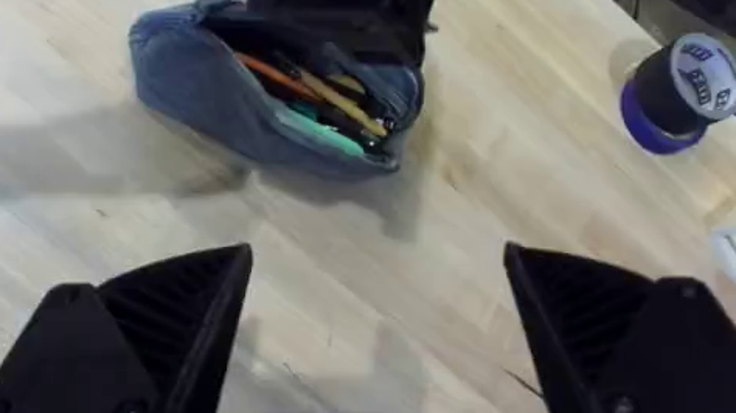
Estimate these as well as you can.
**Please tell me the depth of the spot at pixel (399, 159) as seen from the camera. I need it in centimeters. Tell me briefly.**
The distance between the lens and the spot at pixel (399, 159) is 47.3 cm.

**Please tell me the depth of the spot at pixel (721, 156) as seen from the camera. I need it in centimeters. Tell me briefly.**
The distance between the lens and the spot at pixel (721, 156) is 64.7 cm.

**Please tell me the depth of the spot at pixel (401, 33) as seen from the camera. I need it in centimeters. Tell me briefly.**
The distance between the lens and the spot at pixel (401, 33) is 23.7 cm.

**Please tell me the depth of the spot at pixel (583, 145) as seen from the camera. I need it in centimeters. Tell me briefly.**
The distance between the lens and the spot at pixel (583, 145) is 58.9 cm.

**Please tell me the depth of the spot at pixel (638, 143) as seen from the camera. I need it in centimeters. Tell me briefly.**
The distance between the lens and the spot at pixel (638, 143) is 61.2 cm.

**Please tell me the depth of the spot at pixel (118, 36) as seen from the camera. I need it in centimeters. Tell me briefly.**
The distance between the lens and the spot at pixel (118, 36) is 46.4 cm.

